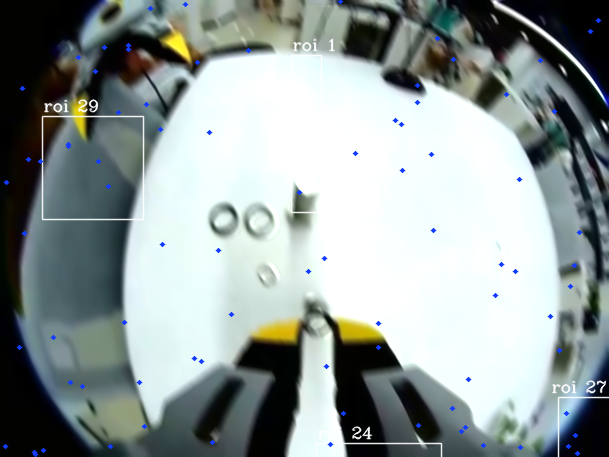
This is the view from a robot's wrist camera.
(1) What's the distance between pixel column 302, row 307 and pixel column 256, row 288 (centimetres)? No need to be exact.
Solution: 5 cm
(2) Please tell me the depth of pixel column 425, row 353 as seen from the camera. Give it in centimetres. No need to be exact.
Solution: 19 cm
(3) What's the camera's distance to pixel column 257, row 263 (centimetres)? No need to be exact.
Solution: 20 cm
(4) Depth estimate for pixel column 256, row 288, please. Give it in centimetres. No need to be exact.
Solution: 19 cm
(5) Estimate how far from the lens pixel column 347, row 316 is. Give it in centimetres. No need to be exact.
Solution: 19 cm
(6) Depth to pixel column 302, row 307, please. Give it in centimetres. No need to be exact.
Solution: 19 cm
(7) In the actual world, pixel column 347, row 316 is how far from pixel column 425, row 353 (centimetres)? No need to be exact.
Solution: 12 cm
